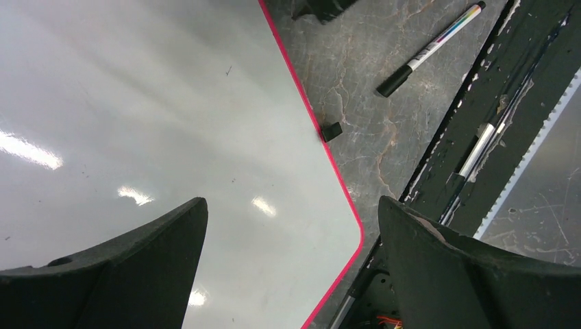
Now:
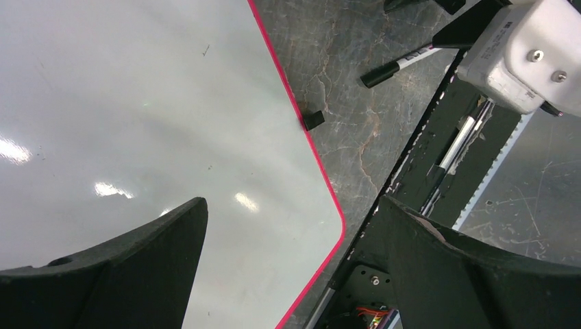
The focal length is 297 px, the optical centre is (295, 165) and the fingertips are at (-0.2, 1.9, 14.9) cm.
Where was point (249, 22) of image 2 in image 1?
[269, 39]
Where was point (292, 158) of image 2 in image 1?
[310, 167]
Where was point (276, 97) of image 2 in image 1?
[294, 110]
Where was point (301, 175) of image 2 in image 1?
[319, 184]
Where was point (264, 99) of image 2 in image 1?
[283, 111]
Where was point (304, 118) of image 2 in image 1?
[322, 129]
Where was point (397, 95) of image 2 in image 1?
[414, 105]
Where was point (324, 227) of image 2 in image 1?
[342, 234]
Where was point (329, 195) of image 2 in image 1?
[347, 203]
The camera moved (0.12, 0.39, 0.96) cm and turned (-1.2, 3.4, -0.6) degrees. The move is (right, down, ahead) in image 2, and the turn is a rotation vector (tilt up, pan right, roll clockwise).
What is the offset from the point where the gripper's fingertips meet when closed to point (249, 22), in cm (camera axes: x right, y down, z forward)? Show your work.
In image 1: (269, 39)
Lens distortion: small
With the camera's turn undone = (269, 39) rotated by (1.2, -3.4, 0.6) degrees = (252, 30)
Shift in y = 30 − 22 = 8 px, too small to triangulate
Estimated depth ≈ 26.4 cm
Right of the camera = (x − centre x) × depth ÷ focal length = (249 − 295) × 26.4 ÷ 297 = -4.1 cm
Down from the camera = (y − centre y) × depth ÷ focal length = (22 − 165) × 26.4 ÷ 297 = -12.7 cm
Offset = (right, down, depth) − fingertips = (-4.1, -12.7, 26.4) − (-0.2, 1.9, 14.9) = (-3.9, -14.6, 11.5) cm
Between the fingers? no
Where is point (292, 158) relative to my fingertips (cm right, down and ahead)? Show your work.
In image 1: (310, 167)
Lens distortion: small
With the camera's turn undone = (310, 167) rotated by (1.2, -3.4, 0.6) degrees = (292, 161)
Shift in y = 161 − 158 = 3 px, too small to triangulate
Estimated depth ≈ 29.4 cm
Right of the camera = (x − centre x) × depth ÷ focal length = (292 − 295) × 29.4 ÷ 297 = -0.3 cm
Down from the camera = (y − centre y) × depth ÷ focal length = (158 − 165) × 29.4 ÷ 297 = -0.7 cm
Offset = (right, down, depth) − fingertips = (-0.3, -0.7, 29.4) − (-0.2, 1.9, 14.9) = (-0.1, -2.6, 14.5) cm
Between the fingers? no
